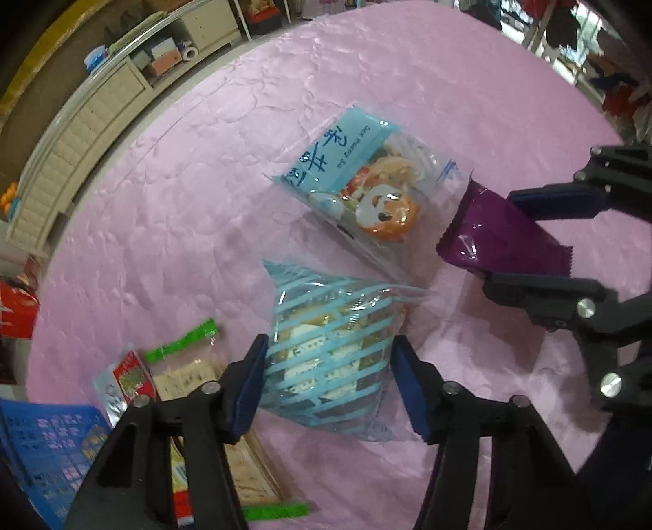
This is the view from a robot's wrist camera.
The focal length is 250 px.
Between the point at [364, 163] and the point at [223, 380], the one lying at greater depth is the point at [364, 163].
As for the point at [396, 331] and the point at [168, 257], the farther away is the point at [168, 257].
The estimated distance from the point at [380, 301] to the point at [168, 257] is 5.7 in.
Of the point at [184, 276] and the point at [380, 301], nearest the camera position is the point at [380, 301].
The vector from the point at [184, 276] to the point at [396, 331] has a length of 5.3 in.
Along the camera's viewing axis, the point at [399, 168] is 4.4 in out.
